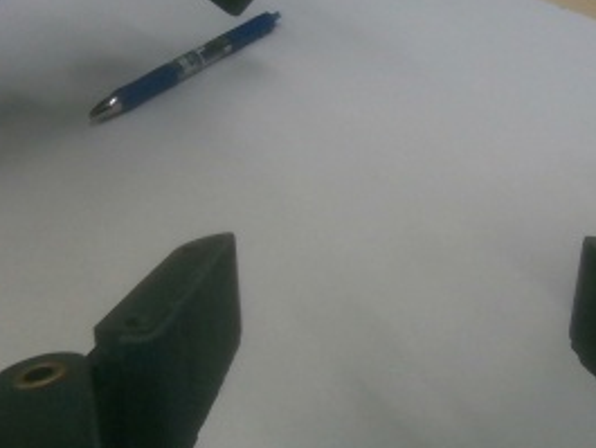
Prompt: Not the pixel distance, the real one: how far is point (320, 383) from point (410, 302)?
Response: 47 mm

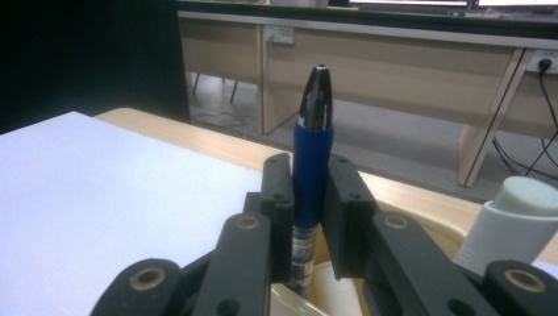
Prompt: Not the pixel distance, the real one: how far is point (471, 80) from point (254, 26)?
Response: 1105 mm

